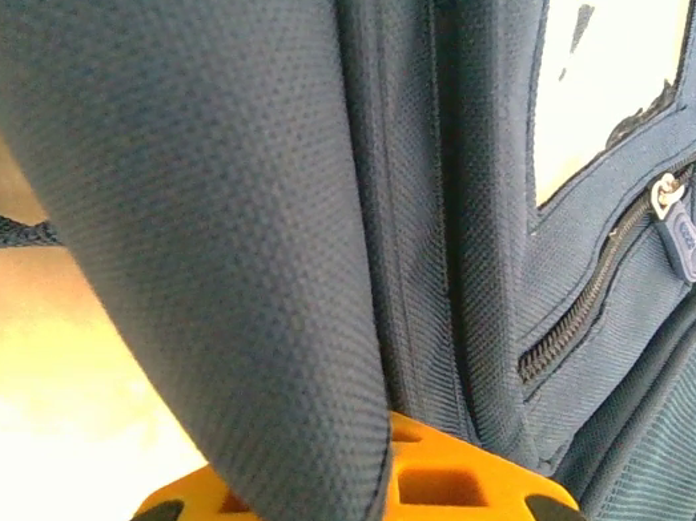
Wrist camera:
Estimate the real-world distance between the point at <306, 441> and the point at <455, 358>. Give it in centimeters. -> Around 6.8 cm
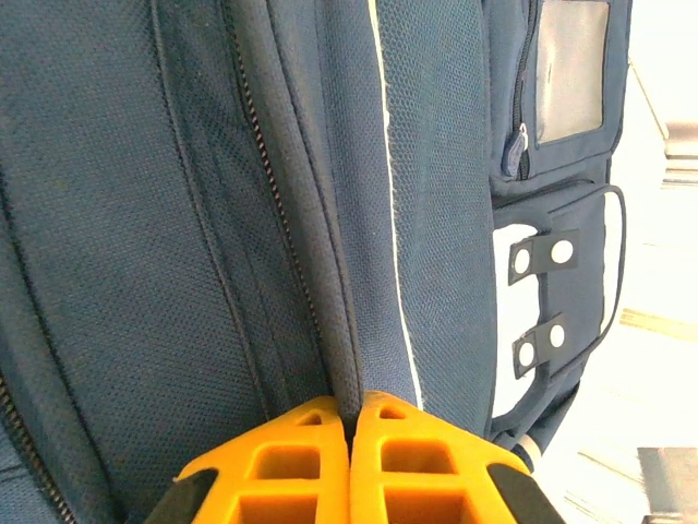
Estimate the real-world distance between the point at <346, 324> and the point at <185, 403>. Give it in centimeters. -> Around 3.8 cm
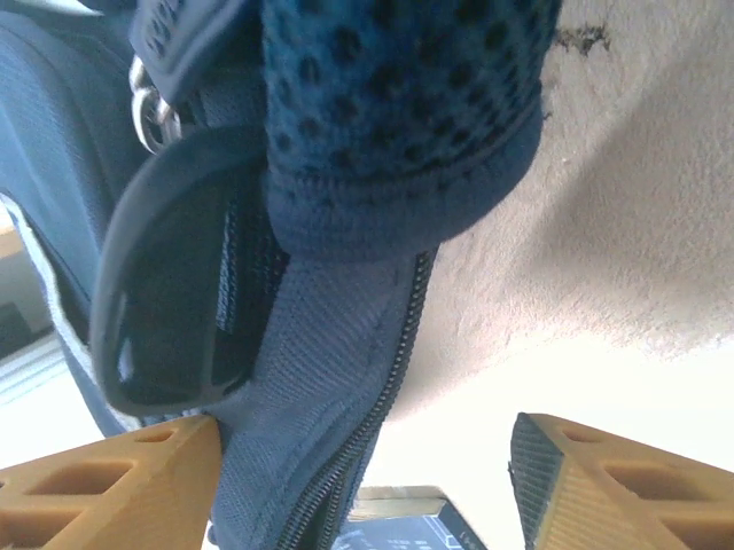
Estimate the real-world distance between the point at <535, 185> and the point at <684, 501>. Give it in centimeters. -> Around 6.6 cm
